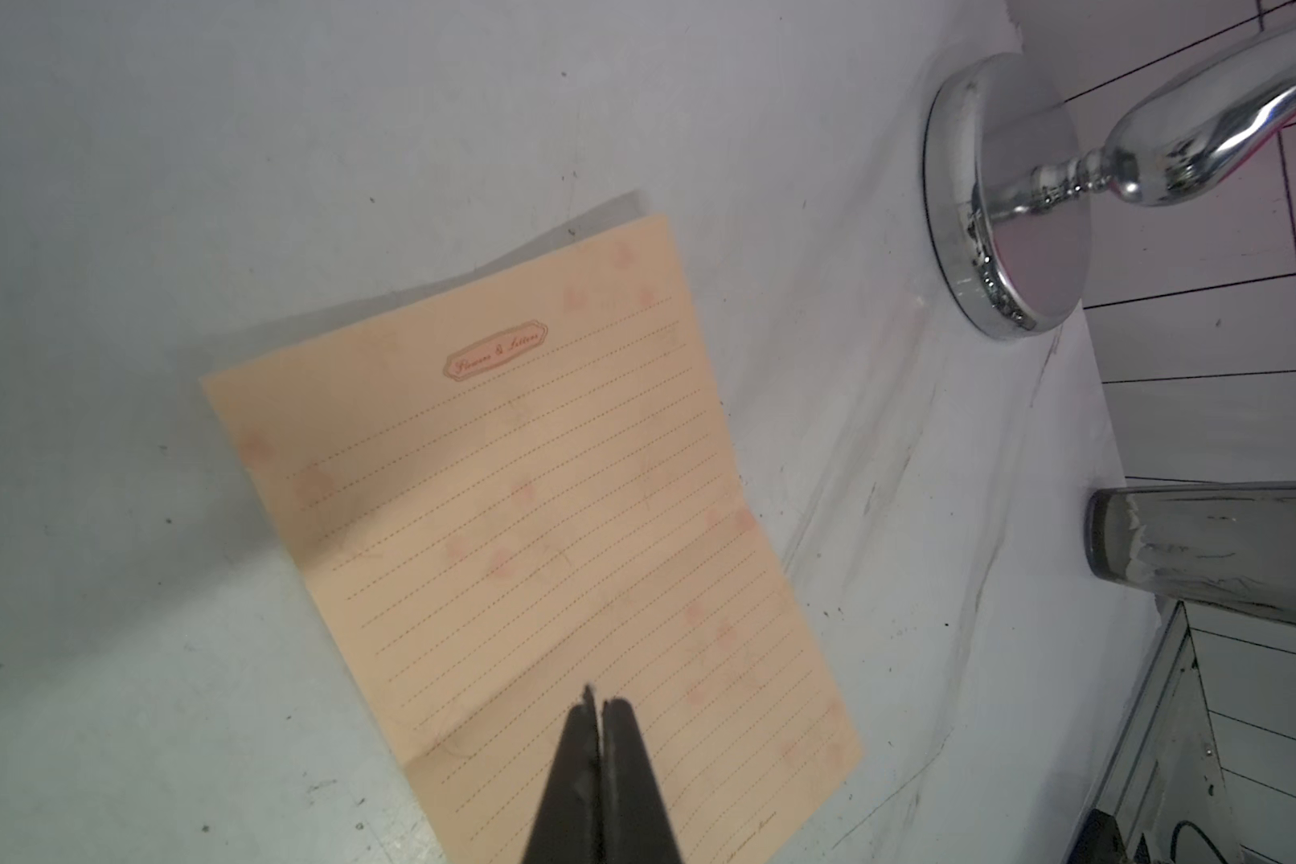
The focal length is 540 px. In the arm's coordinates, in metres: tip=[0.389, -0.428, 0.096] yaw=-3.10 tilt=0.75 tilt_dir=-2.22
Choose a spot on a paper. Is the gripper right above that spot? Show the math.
Paper: at (485, 449)
Going straight down, the gripper lands at: (450, 619)
Gap right in the picture ≈ 0.009 m
Gap up in the picture ≈ 0.046 m
Picture right, in the arm's axes = (cos(yaw), sin(yaw)) = (cos(-3.10), sin(-3.10)) = (-0.999, -0.042)
Picture up, in the arm's axes = (-sin(yaw), cos(yaw)) = (0.042, -0.999)
Move = gap right × picture right + gap up × picture up = 0.009 × (-0.999, -0.042) + 0.046 × (0.042, -0.999) = (-0.007, -0.046) m
Goal = tip + move = (0.389, -0.428) + (-0.007, -0.046) = (0.382, -0.474) m
Length of the move = √((-0.007)² + (-0.046)²) = 0.047 m
Lined up (within 0.02 m)? 0.047 ≥ 0.02, so no
